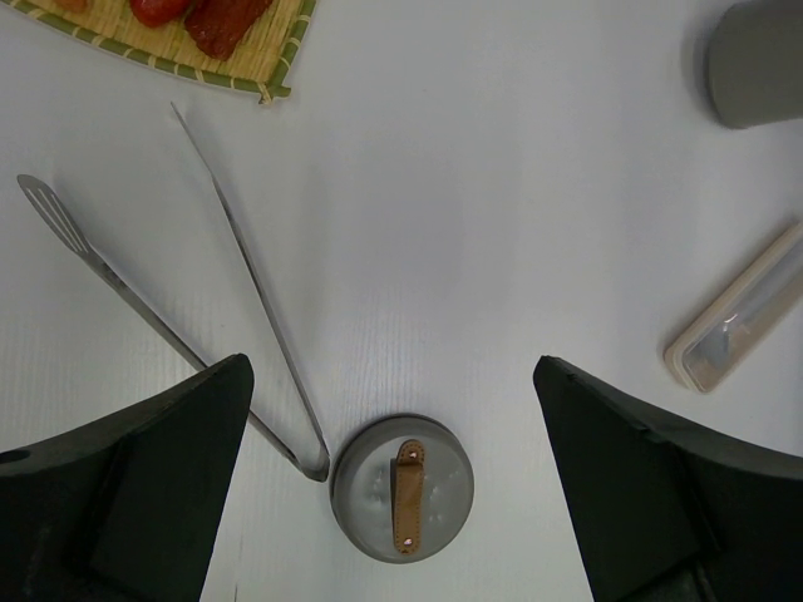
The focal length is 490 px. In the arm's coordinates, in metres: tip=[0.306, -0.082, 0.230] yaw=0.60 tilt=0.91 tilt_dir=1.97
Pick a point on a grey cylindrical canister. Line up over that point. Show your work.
Grey cylindrical canister: pixel (754, 62)
Going straight down, the gripper lands at: (326, 336)
Offset right in the image ~ 0.335 m
Offset up in the image ~ 0.224 m
Image right, in the arm's axes = (cos(yaw), sin(yaw)) = (cos(0.60), sin(0.60)) = (0.825, 0.565)
Image up, in the arm's axes = (-sin(yaw), cos(yaw)) = (-0.565, 0.825)
Move = offset right * image right + offset up * image up = 0.335 * (0.825, 0.565) + 0.224 * (-0.565, 0.825) = (0.150, 0.374) m
Target = tip + move = (0.306, -0.082) + (0.150, 0.374) = (0.456, 0.292) m
Length of the move = sqrt(0.150**2 + 0.374**2) = 0.403 m
Lined up already (within 0.02 m)? 0.403 >= 0.02, so no
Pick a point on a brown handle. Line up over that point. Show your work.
Brown handle: pixel (408, 489)
Going straight down, the gripper lands at: (326, 336)
Offset right in the image ~ 0.056 m
Offset up in the image ~ -0.107 m
Image right, in the arm's axes = (cos(yaw), sin(yaw)) = (cos(0.60), sin(0.60)) = (0.825, 0.565)
Image up, in the arm's axes = (-sin(yaw), cos(yaw)) = (-0.565, 0.825)
Move = offset right * image right + offset up * image up = 0.056 * (0.825, 0.565) + (-0.107) * (-0.565, 0.825) = (0.107, -0.057) m
Target = tip + move = (0.306, -0.082) + (0.107, -0.057) = (0.413, -0.139) m
Length of the move = sqrt(0.107**2 + (-0.057)**2) = 0.121 m
Lined up already (within 0.02 m)? 0.121 >= 0.02, so no
